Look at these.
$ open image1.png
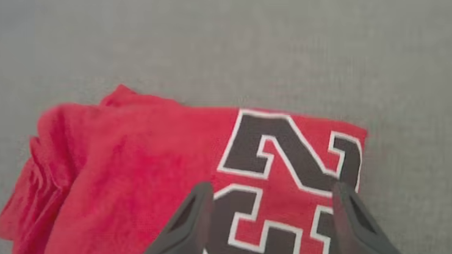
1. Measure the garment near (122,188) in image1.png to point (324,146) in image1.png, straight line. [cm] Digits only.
11.7
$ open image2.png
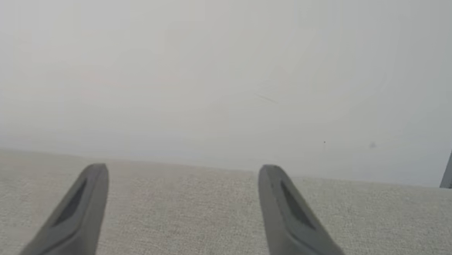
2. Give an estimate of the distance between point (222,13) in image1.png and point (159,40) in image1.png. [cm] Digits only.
6.3
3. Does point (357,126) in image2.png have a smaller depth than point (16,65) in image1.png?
No.
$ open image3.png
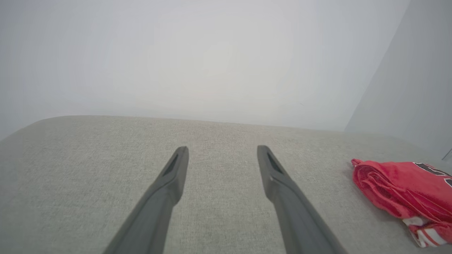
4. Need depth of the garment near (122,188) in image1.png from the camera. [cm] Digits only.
17.9
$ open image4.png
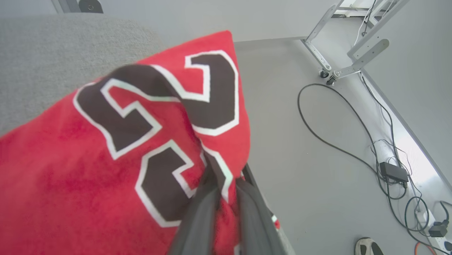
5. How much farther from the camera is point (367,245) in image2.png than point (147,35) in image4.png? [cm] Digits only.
7.9
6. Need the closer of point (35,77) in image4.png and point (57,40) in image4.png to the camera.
point (35,77) in image4.png
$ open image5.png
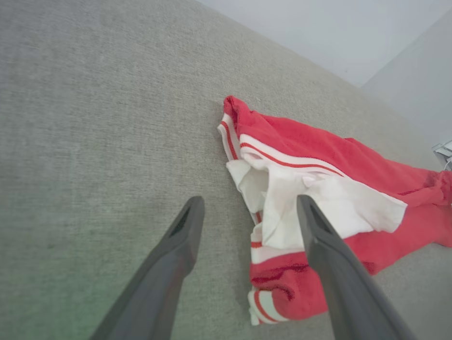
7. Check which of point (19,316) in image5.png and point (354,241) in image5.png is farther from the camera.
point (354,241) in image5.png
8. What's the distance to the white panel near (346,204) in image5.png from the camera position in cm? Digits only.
16.6
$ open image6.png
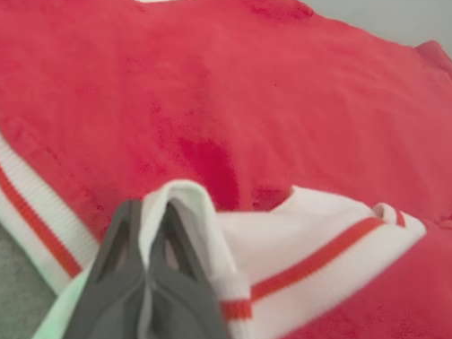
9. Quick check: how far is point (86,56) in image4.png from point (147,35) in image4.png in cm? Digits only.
8.8
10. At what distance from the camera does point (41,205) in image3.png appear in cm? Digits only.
18.8
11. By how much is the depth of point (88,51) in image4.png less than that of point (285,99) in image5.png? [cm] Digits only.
8.9
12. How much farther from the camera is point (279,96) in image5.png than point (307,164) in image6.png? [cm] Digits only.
6.1
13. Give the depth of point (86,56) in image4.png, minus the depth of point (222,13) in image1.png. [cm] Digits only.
-12.6
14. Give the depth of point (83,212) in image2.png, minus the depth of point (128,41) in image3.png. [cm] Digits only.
-38.2
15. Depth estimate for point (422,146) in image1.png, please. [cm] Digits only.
17.7
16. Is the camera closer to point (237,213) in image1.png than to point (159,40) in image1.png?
Yes.
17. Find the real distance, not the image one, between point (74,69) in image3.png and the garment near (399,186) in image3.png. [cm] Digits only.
78.6
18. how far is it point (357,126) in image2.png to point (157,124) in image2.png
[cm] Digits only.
28.9
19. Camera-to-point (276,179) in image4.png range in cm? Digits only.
49.1
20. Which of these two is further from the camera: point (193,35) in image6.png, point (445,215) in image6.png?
point (445,215) in image6.png
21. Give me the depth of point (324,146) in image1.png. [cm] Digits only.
16.7
